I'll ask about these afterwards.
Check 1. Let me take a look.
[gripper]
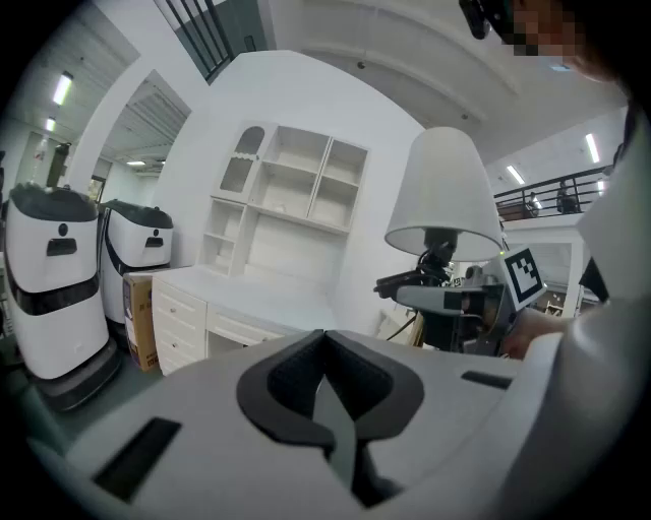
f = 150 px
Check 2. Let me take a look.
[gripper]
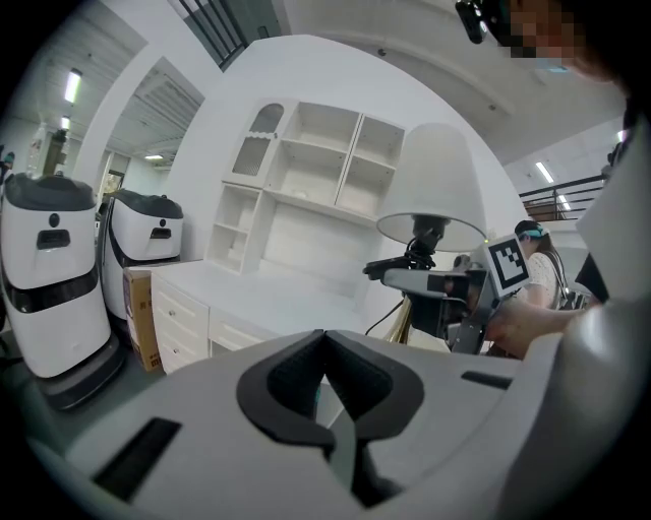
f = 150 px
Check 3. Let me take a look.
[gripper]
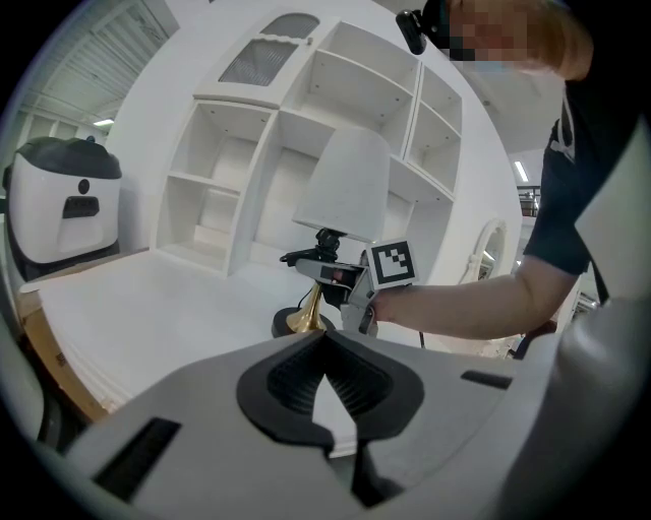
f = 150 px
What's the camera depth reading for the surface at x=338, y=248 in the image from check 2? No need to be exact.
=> Depth: 102 centimeters.
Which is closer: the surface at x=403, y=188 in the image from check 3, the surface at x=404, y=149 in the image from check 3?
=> The surface at x=404, y=149 in the image from check 3, by the look of it.
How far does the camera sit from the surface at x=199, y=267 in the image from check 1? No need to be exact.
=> That's 89 centimeters.
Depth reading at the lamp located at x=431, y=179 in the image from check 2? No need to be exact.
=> Roughly 15 centimeters.
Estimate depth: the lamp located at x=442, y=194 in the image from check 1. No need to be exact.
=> The depth is 13 centimeters.
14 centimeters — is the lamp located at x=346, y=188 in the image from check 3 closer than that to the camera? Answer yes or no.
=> No.
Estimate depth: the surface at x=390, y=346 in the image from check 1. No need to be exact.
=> Estimated at 8 centimeters.
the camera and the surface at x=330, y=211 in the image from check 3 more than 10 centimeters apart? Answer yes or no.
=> Yes.
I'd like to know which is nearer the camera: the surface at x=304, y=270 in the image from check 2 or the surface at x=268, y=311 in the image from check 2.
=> The closer one is the surface at x=268, y=311 in the image from check 2.
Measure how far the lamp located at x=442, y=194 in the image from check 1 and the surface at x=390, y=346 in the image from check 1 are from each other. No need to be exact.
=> Straight line: 16 centimeters.
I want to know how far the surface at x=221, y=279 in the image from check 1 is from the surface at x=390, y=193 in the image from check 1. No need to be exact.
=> I'd say 146 centimeters.
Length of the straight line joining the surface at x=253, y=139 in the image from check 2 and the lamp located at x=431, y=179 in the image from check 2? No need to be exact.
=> Just about 101 centimeters.
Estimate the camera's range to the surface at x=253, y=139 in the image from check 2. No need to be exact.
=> Its depth is about 72 centimeters.
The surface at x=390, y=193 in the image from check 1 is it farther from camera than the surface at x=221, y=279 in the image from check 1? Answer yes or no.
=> Yes.
